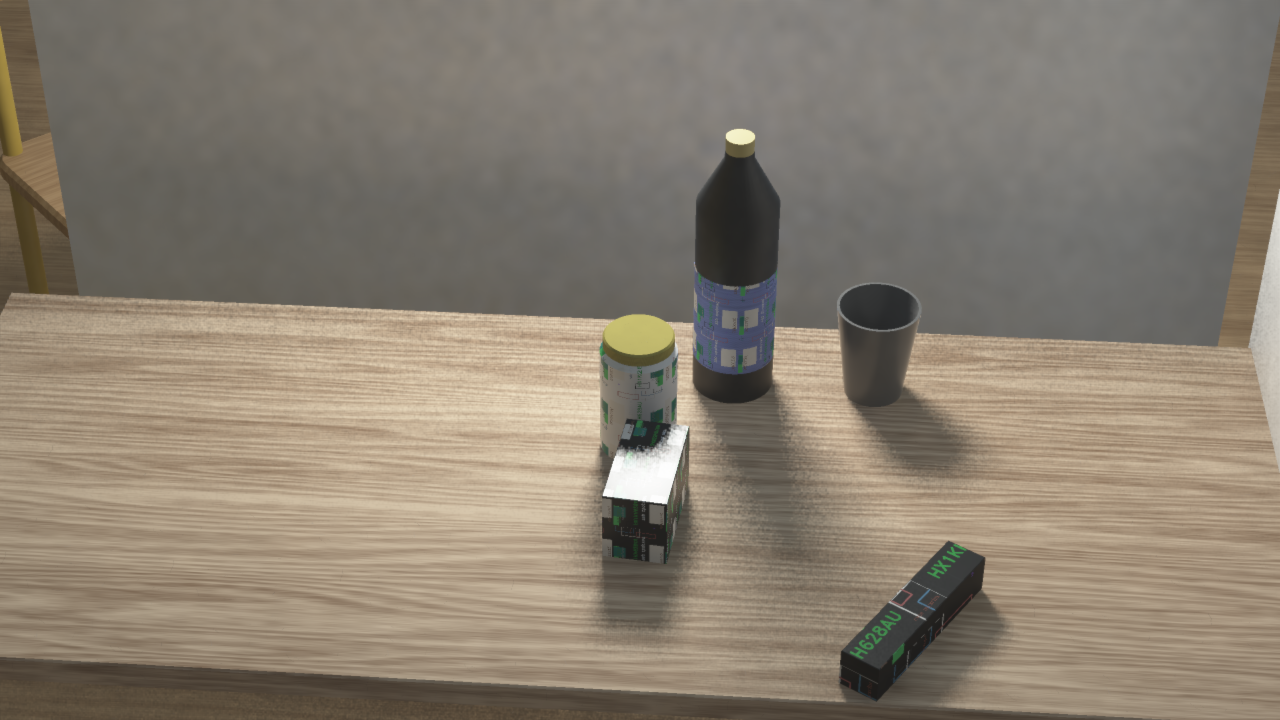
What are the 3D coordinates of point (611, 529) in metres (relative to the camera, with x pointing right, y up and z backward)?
(-0.028, -0.168, -2.308)

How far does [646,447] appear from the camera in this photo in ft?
7.70

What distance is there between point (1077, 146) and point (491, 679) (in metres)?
1.03

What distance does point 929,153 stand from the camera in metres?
2.78

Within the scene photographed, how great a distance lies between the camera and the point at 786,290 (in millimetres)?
2912

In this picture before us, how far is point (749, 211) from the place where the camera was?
2391 millimetres

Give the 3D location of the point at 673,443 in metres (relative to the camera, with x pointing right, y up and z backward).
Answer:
(0.034, -0.084, -2.351)

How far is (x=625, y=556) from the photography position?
232.6 centimetres

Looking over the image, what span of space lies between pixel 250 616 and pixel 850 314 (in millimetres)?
725

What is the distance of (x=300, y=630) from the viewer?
7.365 feet

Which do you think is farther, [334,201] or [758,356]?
[334,201]

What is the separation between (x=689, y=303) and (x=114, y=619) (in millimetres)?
943

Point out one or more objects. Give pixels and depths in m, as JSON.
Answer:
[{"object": "box", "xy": [911, 621], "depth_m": 2.196}, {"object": "cup", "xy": [876, 341], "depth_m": 2.460}]

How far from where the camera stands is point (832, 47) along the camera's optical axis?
8.866 ft

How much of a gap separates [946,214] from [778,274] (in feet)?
0.73

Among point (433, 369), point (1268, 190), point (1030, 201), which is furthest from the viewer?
point (1268, 190)

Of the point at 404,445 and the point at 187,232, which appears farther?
the point at 187,232

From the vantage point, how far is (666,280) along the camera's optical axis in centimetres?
291.6
